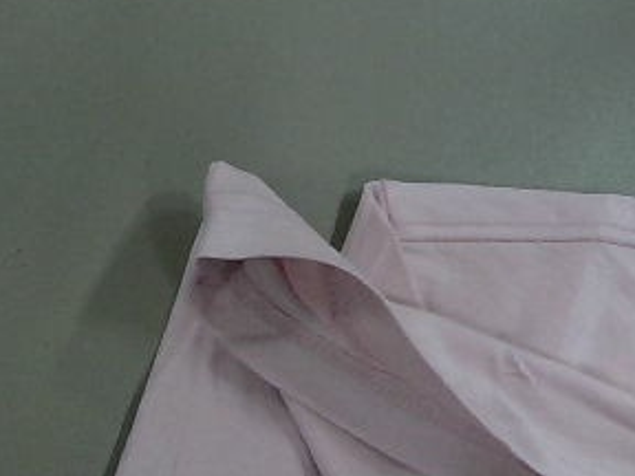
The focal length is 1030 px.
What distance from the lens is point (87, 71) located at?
27.3 centimetres

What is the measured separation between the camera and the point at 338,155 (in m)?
0.290

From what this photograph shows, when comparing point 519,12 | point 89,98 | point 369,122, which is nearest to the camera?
point 89,98

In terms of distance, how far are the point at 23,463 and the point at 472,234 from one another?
5.31 inches

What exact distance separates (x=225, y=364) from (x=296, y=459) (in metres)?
0.030

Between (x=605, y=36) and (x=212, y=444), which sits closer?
(x=212, y=444)

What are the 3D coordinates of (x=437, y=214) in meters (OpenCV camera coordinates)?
(0.034, -0.007, 0.293)

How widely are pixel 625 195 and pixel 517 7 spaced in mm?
66

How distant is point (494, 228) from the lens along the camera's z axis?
297mm

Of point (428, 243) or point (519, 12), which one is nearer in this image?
point (428, 243)

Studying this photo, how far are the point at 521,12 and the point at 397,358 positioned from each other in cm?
11.6

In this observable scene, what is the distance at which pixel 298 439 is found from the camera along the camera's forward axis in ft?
0.886

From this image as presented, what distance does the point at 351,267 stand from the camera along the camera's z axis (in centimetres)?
26.9

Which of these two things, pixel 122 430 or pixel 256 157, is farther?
pixel 256 157

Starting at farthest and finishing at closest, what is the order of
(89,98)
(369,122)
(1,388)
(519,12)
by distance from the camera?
(519,12), (369,122), (89,98), (1,388)

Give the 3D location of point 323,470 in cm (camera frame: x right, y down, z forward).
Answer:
(0.1, 5.9, 26.9)

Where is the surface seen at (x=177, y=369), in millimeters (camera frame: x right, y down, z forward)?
(-36, 33, 265)

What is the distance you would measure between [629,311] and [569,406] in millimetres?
35

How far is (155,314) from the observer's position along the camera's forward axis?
0.266 metres

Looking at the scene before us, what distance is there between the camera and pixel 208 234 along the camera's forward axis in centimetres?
26.6

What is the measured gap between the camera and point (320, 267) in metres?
0.274

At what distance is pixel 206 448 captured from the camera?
262mm

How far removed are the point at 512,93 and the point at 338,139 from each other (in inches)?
2.29
